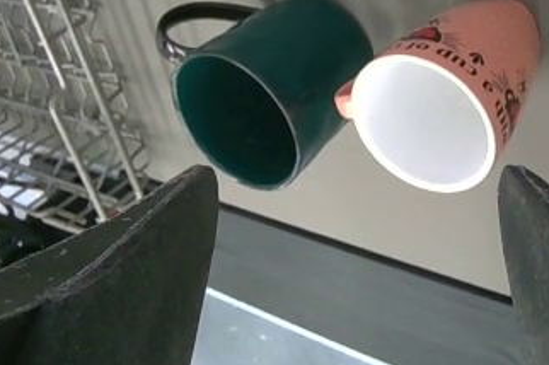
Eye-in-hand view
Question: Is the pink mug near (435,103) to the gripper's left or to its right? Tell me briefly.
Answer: Right, as far as I can tell.

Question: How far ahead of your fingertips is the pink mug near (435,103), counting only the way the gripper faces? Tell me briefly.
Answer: 96 millimetres.

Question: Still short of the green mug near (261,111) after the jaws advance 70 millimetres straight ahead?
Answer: yep

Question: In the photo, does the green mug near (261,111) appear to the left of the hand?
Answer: yep

